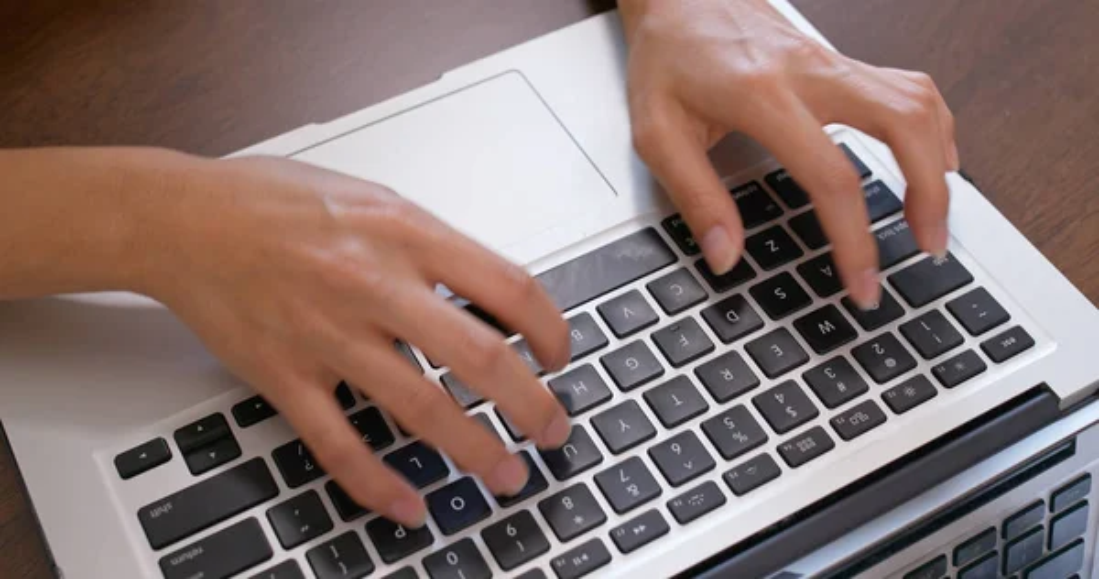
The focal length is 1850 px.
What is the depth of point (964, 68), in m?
0.748
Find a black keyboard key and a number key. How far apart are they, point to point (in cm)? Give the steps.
Black keyboard key: pixel (206, 502), depth ≈ 59.9 cm
Number key: pixel (515, 539), depth ≈ 59.1 cm
Difference across the image ≈ 10.1 cm
Depth difference = 59.9 - 59.1 = 0.8 cm
Distance = √(difference across the image² + depth difference²) = √(10.1² + 0.8²) = 10.1 cm
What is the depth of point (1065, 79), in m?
0.745
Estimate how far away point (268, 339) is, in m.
0.614
